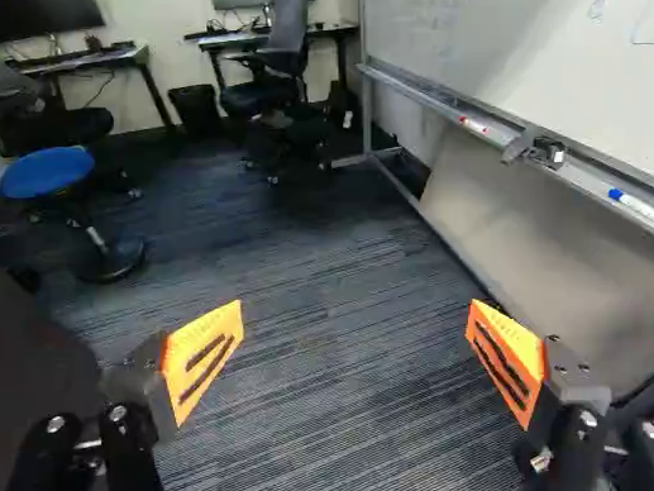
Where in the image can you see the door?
[3, 342]

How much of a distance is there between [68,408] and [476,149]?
1.605m

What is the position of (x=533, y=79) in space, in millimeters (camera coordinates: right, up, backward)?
(525, 425, -717)

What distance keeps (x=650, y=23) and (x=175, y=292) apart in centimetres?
169.8

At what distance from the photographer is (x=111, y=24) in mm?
2353

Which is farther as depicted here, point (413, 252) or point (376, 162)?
point (376, 162)

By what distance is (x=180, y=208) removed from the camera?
196.2cm

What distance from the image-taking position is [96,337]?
1278 mm

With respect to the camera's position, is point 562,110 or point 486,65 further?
point 486,65

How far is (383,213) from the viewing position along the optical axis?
5.634 ft

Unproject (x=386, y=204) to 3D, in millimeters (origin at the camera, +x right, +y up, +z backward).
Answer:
(358, 248, -1779)

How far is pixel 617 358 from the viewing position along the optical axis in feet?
2.583

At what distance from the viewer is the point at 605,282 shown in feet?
2.565

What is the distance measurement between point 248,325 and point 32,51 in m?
2.839

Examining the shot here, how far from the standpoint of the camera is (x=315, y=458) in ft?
2.907

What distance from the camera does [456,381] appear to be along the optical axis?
0.990m

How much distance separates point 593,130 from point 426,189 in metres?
1.032

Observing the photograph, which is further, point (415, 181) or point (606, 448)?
point (415, 181)
